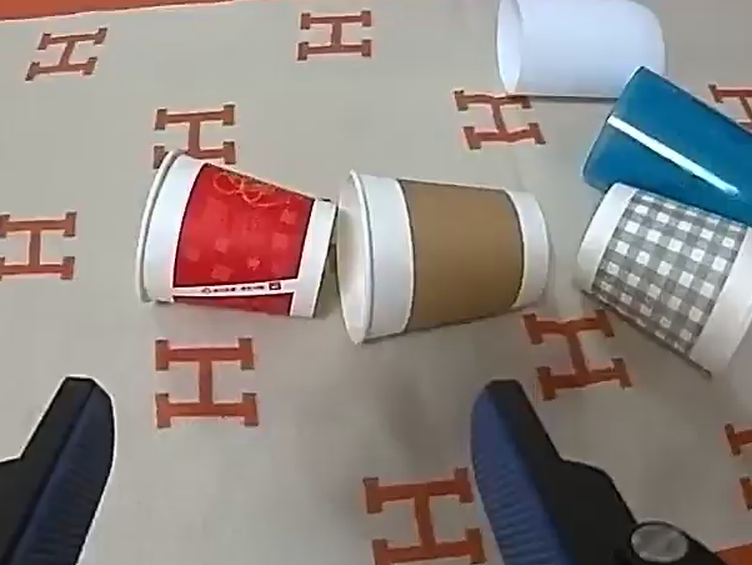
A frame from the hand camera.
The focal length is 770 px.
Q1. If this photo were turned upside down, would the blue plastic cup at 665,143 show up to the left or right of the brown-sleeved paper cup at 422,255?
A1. left

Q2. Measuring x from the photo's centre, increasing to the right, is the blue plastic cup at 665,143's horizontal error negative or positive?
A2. positive

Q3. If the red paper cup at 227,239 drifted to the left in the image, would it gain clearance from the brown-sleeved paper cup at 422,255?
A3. yes

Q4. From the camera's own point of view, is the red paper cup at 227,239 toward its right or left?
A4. left

